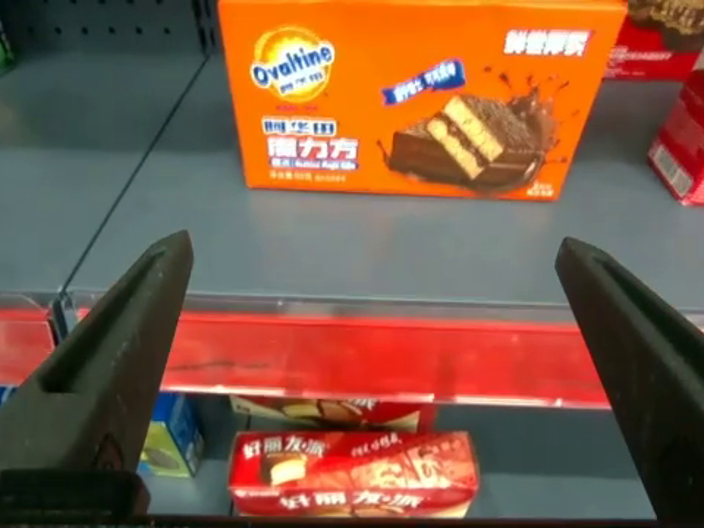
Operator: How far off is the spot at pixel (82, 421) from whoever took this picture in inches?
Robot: 2.7
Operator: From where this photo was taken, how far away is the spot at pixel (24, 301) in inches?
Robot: 8.9
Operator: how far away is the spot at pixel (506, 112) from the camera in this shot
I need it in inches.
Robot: 9.6
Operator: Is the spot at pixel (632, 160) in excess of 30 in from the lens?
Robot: No.
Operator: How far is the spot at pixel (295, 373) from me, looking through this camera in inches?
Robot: 9.3
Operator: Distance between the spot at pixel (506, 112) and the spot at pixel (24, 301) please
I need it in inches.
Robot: 10.1
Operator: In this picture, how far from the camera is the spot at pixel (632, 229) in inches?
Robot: 10.3
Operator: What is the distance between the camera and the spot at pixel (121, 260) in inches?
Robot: 9.6
